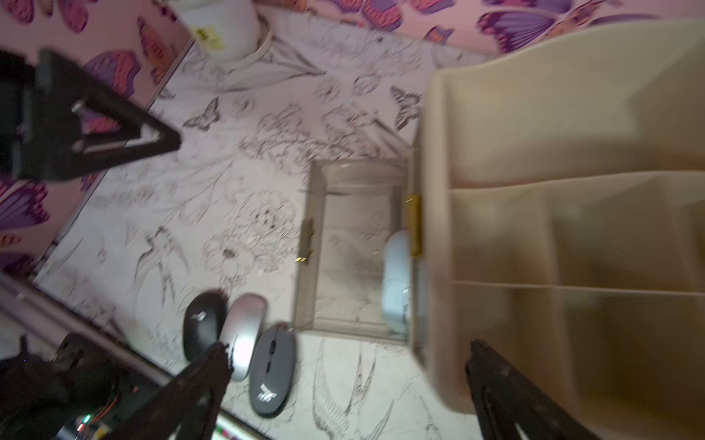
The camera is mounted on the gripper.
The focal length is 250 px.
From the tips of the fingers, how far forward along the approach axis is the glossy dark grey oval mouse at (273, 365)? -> 15.8 cm
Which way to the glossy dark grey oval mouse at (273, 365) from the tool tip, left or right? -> left
